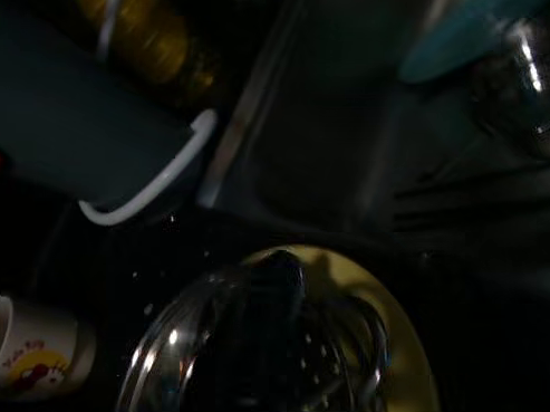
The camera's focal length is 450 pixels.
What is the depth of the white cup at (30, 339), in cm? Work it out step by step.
Actual size ≈ 8.0 cm
Endpoints: (28, 400), (32, 304)
Size in the image = √((32 − 28)² + (400 − 304)²) = 96 px
Distance = focal length × actual size / size in the image = 450 × 8.0 / 96 = 37.5 cm
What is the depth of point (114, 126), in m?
0.360
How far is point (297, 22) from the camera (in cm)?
45.5
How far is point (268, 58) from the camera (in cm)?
45.7
